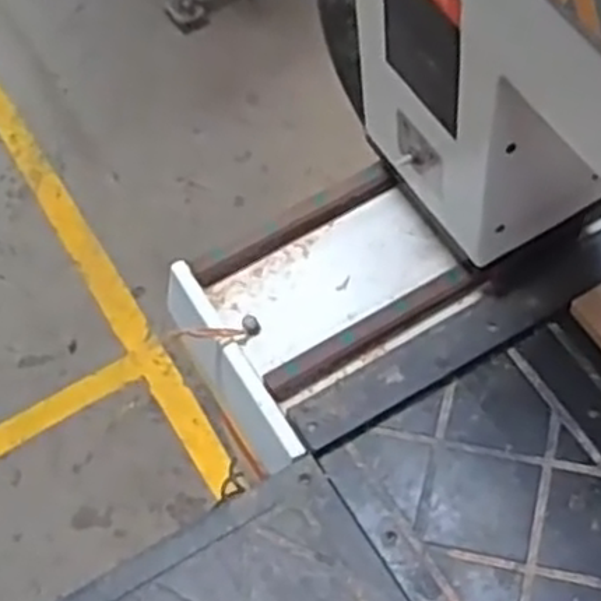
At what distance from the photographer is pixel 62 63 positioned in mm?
2200

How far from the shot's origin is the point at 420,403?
0.818 metres

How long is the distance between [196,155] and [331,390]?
4.036ft

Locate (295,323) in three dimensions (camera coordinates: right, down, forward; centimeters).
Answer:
(-0.3, 2.4, 89.7)

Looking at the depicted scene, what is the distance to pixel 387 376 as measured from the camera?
0.828 meters

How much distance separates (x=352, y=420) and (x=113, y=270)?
1150 mm

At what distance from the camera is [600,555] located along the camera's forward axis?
72.6 centimetres

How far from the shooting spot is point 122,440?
1695mm

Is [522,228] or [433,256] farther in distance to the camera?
[433,256]

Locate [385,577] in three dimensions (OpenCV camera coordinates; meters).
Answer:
(0.071, 0.233, 0.742)

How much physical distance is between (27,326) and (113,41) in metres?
0.734

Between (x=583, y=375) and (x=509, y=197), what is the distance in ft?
0.589

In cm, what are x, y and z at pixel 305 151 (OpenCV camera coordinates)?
(1.6, -29.1, 191.6)

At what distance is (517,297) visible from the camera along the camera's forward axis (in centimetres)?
86.6

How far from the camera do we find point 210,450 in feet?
5.363

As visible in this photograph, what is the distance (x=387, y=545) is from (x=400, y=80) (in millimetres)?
400

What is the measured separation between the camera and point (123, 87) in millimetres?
2132

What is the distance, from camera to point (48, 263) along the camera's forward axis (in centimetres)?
190.8

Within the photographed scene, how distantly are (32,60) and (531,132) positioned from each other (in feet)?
5.627
